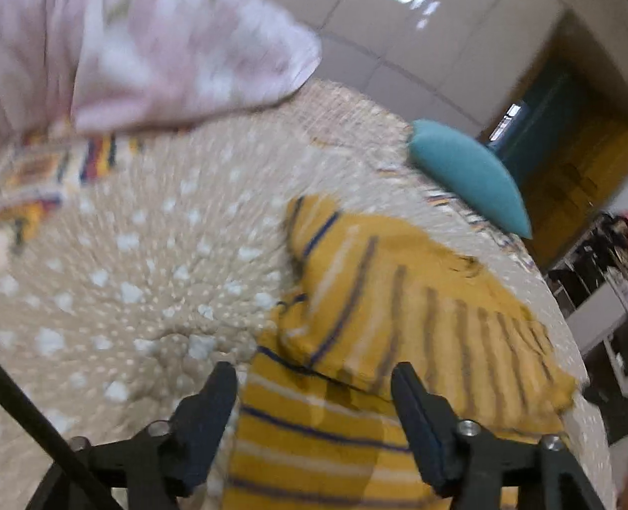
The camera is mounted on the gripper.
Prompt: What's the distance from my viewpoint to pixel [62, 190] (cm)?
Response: About 19.7 cm

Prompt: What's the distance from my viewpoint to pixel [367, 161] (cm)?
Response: About 57.7 cm

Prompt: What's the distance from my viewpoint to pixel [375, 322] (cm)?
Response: About 21.2 cm

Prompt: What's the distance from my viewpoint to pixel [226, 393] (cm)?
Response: About 9.4 cm

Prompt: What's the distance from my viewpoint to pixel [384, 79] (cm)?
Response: About 173.7 cm

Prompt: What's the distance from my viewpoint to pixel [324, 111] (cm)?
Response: About 77.4 cm

